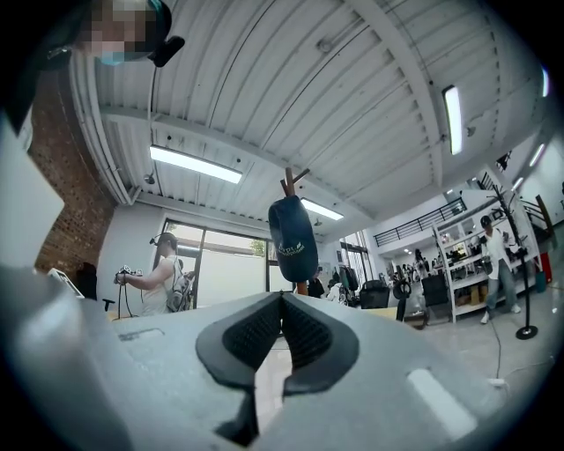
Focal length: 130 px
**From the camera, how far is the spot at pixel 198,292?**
The spot at pixel 198,292 sits about 236.2 centimeters away.

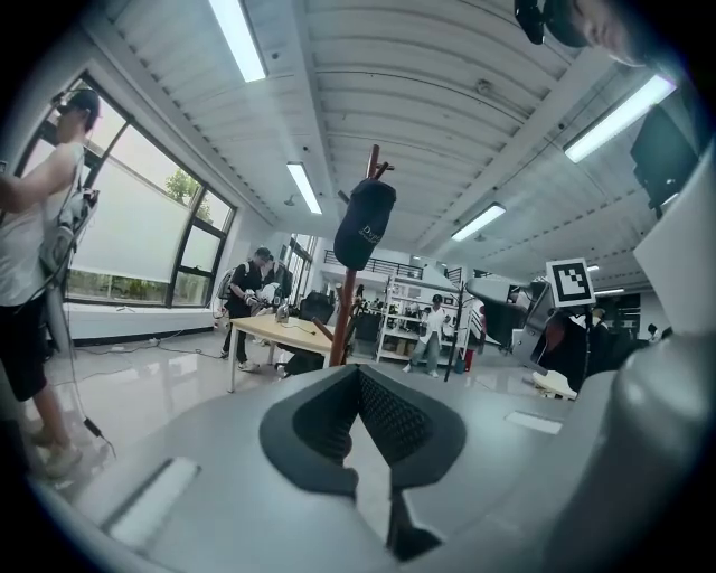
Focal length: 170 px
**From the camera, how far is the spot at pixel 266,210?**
The spot at pixel 266,210 sits about 352.4 centimeters away.

